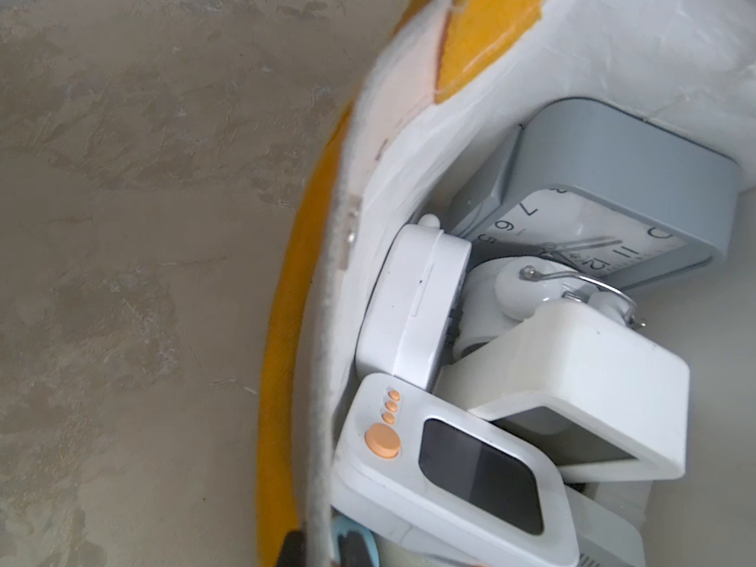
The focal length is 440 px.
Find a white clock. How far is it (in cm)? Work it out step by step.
Position in the image: (457, 492)
Opposite edges: (427, 557), (492, 426)
Apparent size = sqrt((492 - 427)^2 + (557 - 426)^2) = 146 px
Physical size: about 5.8 cm
Distance = focal length * physical size / apparent size = 440 * 5.8 / 146 = 17.5 cm
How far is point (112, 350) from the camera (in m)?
0.283
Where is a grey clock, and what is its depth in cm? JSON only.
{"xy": [625, 159], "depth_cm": 16.6}
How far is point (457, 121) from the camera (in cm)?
14.2
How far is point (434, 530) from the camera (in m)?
0.166
